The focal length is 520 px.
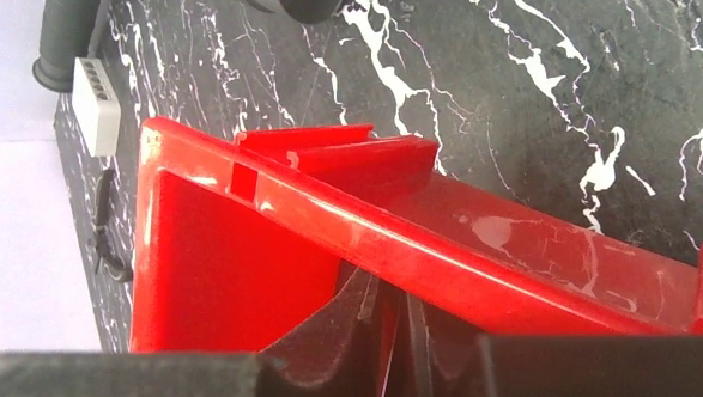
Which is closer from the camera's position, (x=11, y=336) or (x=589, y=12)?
(x=589, y=12)

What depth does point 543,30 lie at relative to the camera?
165 mm

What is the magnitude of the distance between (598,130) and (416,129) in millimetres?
80

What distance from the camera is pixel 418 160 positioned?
0.153 metres

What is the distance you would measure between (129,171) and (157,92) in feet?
0.417

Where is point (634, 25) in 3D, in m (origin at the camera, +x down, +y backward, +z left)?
(-0.050, -0.141, -0.081)

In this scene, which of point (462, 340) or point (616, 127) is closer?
point (462, 340)

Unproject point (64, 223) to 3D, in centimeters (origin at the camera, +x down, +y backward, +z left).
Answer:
(3.9, -86.9, 45.5)

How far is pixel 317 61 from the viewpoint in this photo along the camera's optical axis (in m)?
0.270

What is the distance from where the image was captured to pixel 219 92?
0.366 meters

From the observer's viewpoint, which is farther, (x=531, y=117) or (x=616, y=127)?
(x=531, y=117)

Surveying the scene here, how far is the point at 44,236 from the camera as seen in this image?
2.784 ft

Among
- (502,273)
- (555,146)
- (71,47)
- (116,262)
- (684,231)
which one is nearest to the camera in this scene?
(502,273)

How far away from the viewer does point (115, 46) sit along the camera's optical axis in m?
0.556

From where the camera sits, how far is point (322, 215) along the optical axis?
9.4cm

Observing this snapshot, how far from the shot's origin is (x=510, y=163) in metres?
0.180

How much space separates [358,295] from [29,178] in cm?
92.6

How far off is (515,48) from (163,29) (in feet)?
1.157

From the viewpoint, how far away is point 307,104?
28.2 centimetres

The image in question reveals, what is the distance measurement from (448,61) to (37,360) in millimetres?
185

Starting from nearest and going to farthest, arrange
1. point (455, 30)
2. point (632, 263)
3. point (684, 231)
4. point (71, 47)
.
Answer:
1. point (632, 263)
2. point (684, 231)
3. point (455, 30)
4. point (71, 47)

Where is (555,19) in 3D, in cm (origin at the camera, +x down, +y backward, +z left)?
(-5.8, -16.1, -6.6)

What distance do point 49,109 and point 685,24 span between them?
0.911 metres
